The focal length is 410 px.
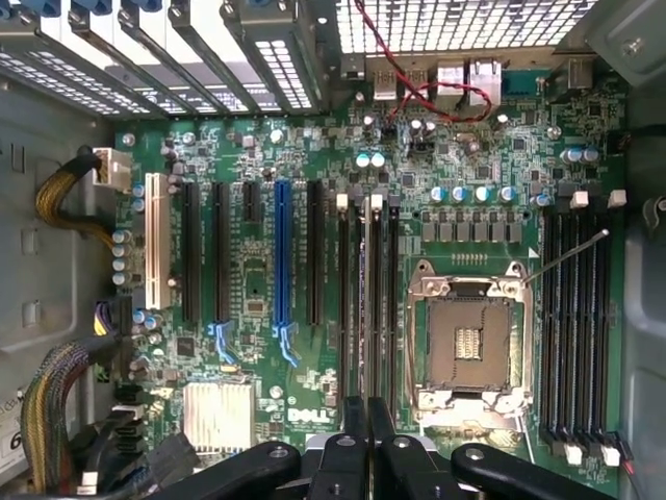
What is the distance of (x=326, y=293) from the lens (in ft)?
0.863

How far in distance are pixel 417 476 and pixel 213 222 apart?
0.211 m

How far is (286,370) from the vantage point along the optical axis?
267 mm

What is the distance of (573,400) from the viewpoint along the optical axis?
9.85 inches

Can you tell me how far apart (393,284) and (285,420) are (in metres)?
0.114

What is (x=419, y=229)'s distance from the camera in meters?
0.257

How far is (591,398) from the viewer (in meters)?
0.249

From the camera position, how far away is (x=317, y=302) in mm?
259

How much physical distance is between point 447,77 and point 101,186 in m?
0.225

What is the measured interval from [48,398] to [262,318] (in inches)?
4.73

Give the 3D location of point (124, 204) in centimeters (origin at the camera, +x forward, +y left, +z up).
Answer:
(27.4, 14.0, 3.4)

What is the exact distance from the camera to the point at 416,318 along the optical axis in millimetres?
258

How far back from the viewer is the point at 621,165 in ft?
0.802

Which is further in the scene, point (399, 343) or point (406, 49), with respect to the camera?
point (399, 343)

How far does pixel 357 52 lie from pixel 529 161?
0.404 ft

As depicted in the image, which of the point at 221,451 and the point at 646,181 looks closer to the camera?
the point at 646,181

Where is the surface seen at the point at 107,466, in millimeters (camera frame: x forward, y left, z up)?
(253, 140, -132)

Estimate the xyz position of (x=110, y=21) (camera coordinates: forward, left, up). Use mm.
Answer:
(160, 88, 92)

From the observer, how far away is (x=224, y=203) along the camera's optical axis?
10.31 inches

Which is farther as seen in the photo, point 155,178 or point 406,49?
point 155,178

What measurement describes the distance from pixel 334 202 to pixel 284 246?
4.2 cm
